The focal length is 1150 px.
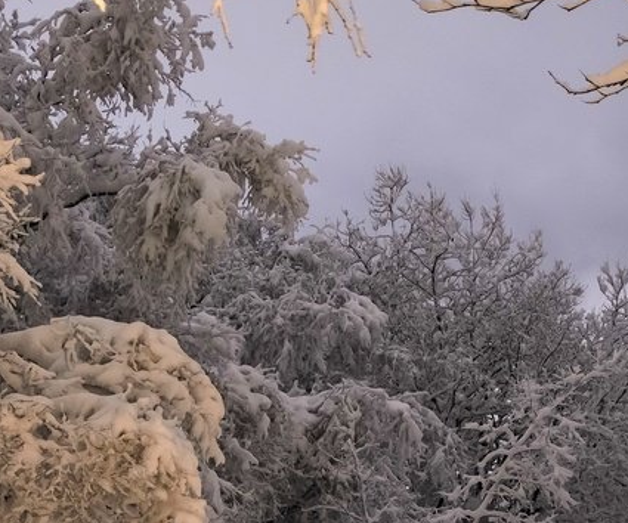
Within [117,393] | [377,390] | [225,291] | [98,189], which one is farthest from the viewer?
[225,291]

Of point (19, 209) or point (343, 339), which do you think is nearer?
point (19, 209)

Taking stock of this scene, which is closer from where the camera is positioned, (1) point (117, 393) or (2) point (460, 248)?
(1) point (117, 393)

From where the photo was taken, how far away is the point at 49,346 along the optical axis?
8.86 metres

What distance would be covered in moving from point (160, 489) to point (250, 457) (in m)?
7.75

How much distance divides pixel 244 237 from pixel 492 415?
691 centimetres

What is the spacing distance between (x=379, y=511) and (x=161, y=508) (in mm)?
11531

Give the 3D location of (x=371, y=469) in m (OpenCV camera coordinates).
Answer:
(0.93, 3.35, 18.34)

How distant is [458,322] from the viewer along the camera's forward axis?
24198 mm

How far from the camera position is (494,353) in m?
24.6

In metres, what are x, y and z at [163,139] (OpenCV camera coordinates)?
(-1.77, -1.41, 13.58)

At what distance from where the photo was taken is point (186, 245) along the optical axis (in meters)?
11.5

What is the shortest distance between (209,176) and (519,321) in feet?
48.1

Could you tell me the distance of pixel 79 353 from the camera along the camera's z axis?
29.6 feet

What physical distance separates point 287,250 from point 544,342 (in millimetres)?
6084

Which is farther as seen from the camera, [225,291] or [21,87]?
[225,291]

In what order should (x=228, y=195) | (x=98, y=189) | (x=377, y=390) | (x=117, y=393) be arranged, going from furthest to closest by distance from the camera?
1. (x=377, y=390)
2. (x=98, y=189)
3. (x=228, y=195)
4. (x=117, y=393)

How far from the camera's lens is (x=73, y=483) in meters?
7.63

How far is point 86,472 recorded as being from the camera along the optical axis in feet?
24.7

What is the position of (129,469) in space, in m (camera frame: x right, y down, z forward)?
(-1.22, 1.37, 7.45)

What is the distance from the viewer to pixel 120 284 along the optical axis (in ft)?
50.2

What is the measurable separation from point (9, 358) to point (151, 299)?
5.57m

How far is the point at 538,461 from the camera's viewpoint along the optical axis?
19380mm
